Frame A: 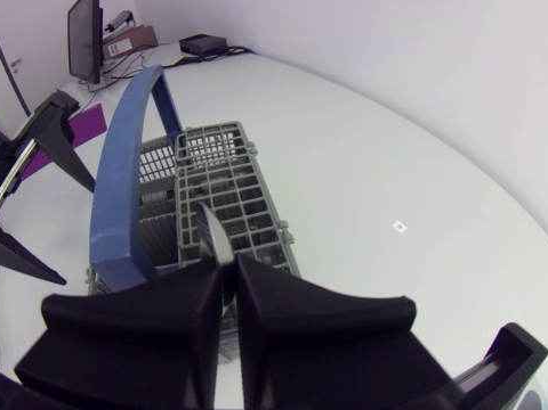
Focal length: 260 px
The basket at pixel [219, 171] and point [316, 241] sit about 15.4 centimeters from each other.
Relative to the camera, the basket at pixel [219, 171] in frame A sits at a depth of 22.4 centimeters.
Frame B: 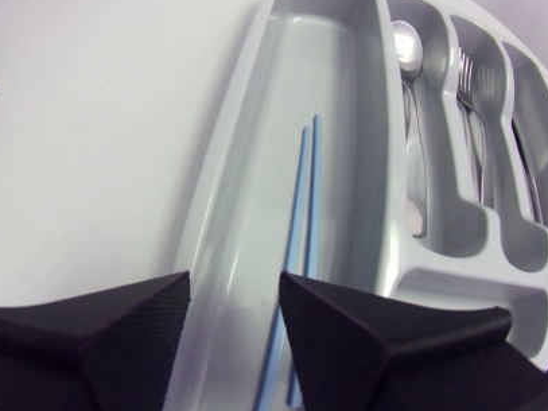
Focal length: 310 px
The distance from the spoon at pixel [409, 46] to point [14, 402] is 30.9 centimeters.
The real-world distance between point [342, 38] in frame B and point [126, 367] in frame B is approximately 28.2 centimeters.
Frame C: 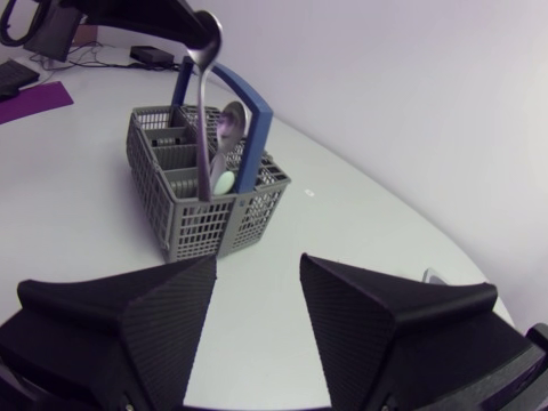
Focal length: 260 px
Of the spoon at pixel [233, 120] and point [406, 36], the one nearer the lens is the spoon at pixel [233, 120].
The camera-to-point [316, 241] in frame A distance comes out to 31.4 centimeters.
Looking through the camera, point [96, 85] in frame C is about 61.7 centimeters away.
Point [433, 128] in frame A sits 46.5 centimeters from the camera.
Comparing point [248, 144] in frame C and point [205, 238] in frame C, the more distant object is point [205, 238] in frame C.
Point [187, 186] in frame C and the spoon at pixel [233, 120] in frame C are 9.2 centimeters apart.
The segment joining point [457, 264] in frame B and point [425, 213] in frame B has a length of 6.3 centimeters.
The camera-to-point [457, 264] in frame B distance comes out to 12.5 centimeters.
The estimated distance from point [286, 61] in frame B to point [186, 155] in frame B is 11.2 centimeters.
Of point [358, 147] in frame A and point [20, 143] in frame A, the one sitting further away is point [358, 147] in frame A.
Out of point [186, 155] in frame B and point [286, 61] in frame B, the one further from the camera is point [286, 61] in frame B.
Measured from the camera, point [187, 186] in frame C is 28.7 centimeters away.
